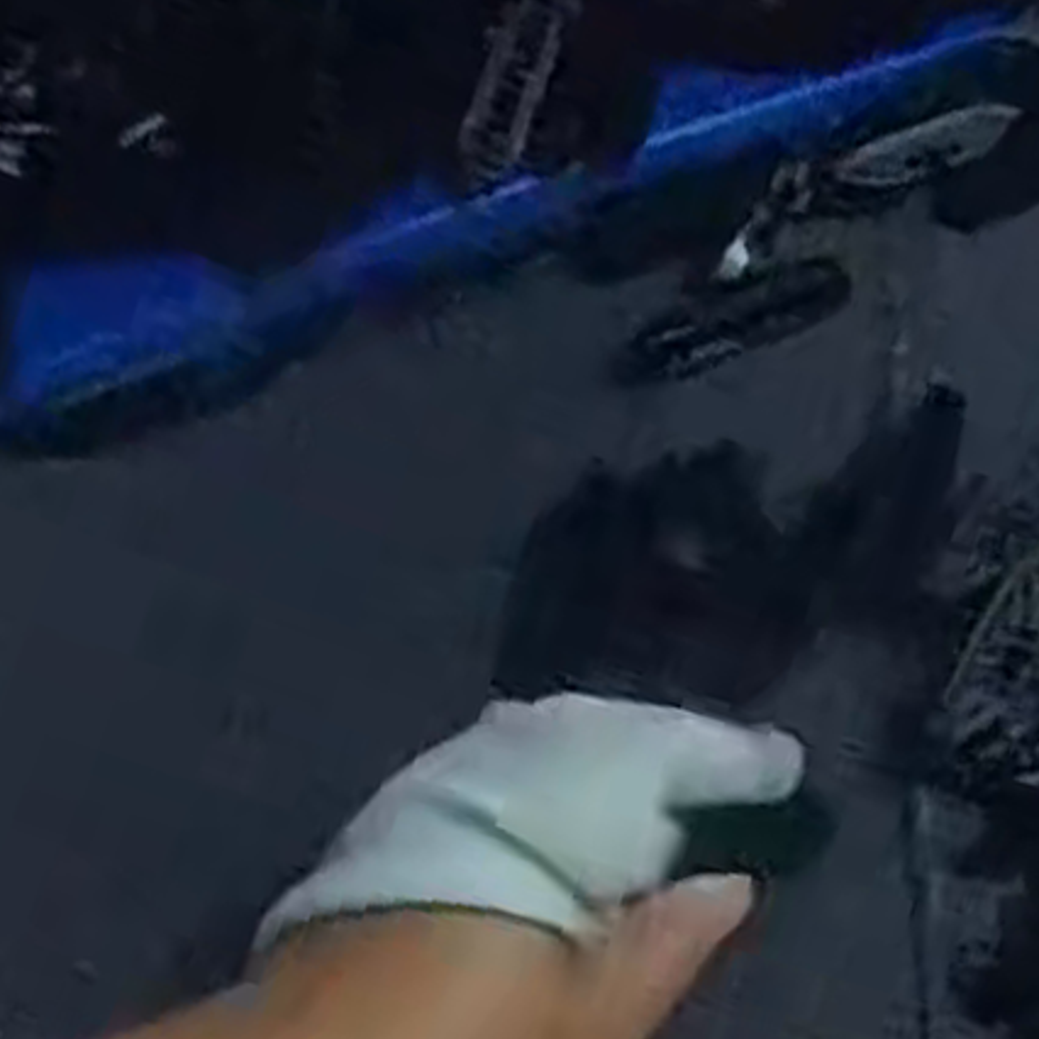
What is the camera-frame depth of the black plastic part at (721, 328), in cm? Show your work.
Edge pixels: (618, 365), (847, 272)
Actual size parallel to the image plane: about 8.1 cm
Apparent size = sqrt((847 - 618)^2 + (365 - 272)^2) = 247 px
Focal length: about 1820 px
Depth = focal length * actual size / apparent size = 1820 * 8.1 / 247 = 59.7 cm
